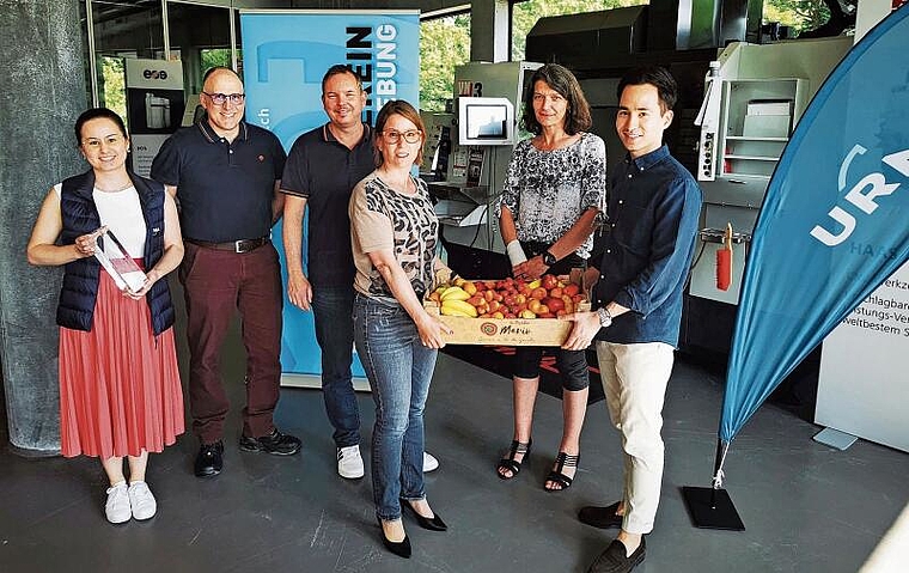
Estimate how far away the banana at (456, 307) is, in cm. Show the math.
Edge pixels: (440, 307), (476, 310)
Actual size ≈ 12.0 cm
Size in pixels = √((476 - 440)² + (310 - 307)²) = 36 px
Focal length ≈ 750 px
Depth = focal length · actual size / size in pixels = 750 · 12.0 / 36 = 250.0 cm
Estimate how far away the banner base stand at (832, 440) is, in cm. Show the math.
Edge pixels: (816, 433), (851, 445)
Actual size ≈ 18.4 cm
Size in pixels = √((851 - 816)² + (445 - 433)²) = 37 px
Depth = focal length · actual size / size in pixels = 750 · 18.4 / 37 = 373.0 cm
